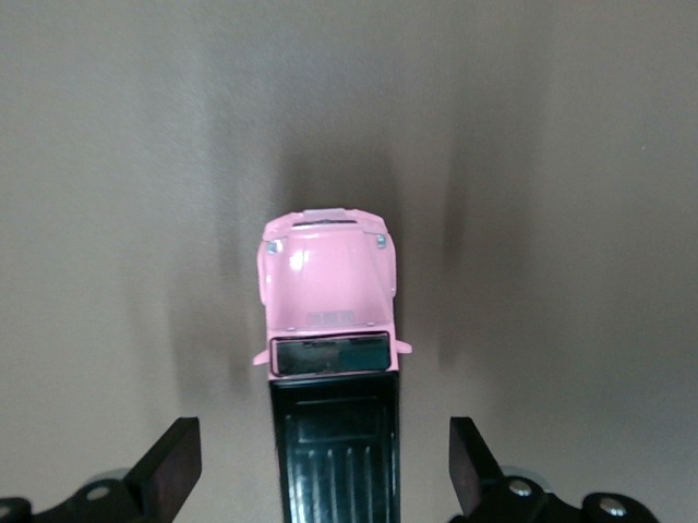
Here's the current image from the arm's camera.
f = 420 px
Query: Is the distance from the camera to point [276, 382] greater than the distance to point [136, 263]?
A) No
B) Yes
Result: A
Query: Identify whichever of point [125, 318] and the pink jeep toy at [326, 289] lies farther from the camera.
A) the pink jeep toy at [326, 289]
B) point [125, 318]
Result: B
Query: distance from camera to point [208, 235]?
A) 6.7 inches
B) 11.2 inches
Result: A
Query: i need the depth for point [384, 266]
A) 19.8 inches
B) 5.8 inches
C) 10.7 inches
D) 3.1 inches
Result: B
